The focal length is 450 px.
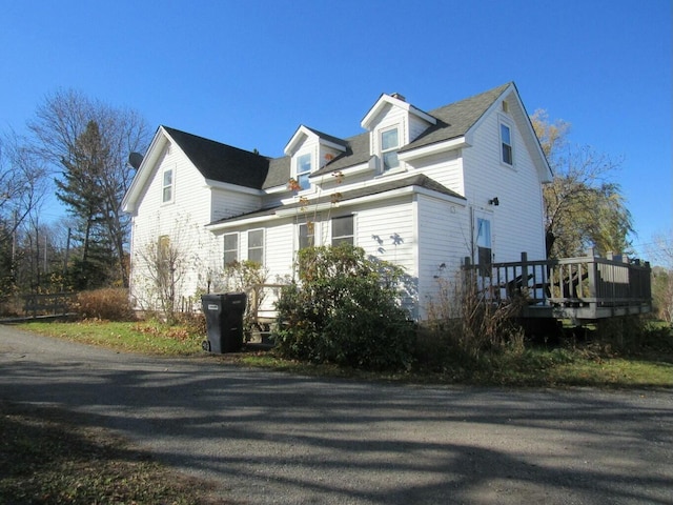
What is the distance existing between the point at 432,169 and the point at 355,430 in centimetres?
1017

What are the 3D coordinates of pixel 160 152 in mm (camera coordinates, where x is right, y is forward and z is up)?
(-7845, 20109, 4473)

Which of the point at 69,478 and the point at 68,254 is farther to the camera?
the point at 68,254

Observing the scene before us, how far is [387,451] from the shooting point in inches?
175

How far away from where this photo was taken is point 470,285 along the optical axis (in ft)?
32.3

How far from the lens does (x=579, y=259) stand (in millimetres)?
9961

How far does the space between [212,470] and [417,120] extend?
13.1m

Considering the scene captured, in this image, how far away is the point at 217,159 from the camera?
1942cm

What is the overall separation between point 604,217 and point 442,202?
779 inches

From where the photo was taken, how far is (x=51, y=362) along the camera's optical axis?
29.8 feet

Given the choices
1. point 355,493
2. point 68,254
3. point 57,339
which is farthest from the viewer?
point 68,254

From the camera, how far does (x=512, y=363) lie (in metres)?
8.61

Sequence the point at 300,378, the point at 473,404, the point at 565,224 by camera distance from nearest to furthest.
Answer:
the point at 473,404 → the point at 300,378 → the point at 565,224

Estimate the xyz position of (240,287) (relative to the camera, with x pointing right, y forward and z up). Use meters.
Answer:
(-3.12, 14.66, -1.14)

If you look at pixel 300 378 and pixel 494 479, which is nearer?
pixel 494 479

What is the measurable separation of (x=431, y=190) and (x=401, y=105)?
4.38 metres

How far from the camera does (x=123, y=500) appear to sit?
3.31 meters

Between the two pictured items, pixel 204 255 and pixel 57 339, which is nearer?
pixel 57 339

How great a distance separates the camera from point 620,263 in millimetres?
11469

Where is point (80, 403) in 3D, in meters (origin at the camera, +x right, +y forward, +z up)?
(-3.45, 6.08, -2.03)

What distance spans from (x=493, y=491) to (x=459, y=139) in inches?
423

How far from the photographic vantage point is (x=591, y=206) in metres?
26.2

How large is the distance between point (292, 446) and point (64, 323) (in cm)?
1621
